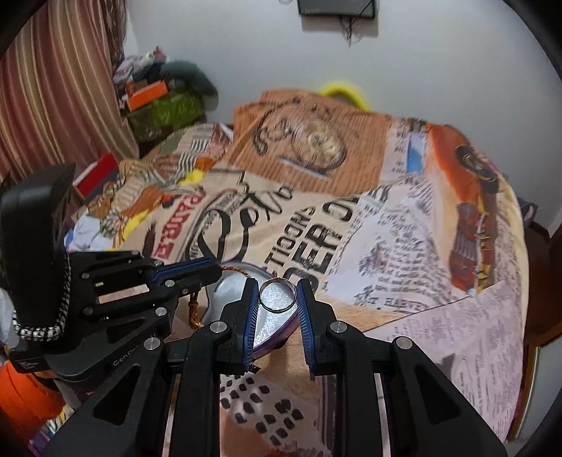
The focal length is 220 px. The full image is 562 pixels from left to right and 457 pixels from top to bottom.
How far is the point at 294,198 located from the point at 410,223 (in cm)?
19.3

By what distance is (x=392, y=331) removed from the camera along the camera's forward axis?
159 mm

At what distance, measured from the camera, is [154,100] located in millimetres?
1061

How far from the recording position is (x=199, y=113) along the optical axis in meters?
1.45

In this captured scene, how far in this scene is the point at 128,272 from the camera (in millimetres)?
137

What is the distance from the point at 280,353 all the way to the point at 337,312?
71mm

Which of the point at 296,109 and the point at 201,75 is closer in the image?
the point at 296,109

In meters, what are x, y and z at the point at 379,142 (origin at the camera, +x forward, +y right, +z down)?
(0.494, 0.281, -0.238)

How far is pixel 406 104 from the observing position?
896 millimetres

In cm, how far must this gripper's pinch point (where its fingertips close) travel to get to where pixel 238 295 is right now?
9.6

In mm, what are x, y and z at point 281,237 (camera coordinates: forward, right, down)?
(272, 9, 7)

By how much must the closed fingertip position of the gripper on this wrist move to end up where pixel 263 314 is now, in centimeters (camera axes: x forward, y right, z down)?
(6.8, -1.1, 4.2)

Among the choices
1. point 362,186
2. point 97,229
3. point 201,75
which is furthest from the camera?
point 201,75

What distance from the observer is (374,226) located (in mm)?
268

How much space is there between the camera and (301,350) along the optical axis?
0.18 m

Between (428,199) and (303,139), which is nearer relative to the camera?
(428,199)

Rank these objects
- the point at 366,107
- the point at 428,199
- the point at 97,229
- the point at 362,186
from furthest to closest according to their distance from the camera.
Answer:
1. the point at 366,107
2. the point at 97,229
3. the point at 362,186
4. the point at 428,199

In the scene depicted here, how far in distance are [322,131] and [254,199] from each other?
264 millimetres

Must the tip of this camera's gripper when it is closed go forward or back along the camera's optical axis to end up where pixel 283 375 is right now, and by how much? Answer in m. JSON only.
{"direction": "forward", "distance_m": 0.026}

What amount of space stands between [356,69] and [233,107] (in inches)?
36.39

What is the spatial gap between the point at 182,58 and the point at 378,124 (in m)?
1.56

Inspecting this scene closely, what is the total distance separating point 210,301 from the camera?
0.691 ft

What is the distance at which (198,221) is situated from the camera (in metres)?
0.29

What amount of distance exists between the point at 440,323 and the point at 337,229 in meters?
0.17

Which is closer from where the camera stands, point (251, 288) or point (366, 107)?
point (251, 288)

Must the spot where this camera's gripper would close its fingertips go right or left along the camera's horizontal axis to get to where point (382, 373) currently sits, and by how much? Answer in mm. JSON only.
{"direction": "right", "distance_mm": 41}

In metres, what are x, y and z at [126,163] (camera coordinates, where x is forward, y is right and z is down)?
(0.792, -0.678, -0.317)
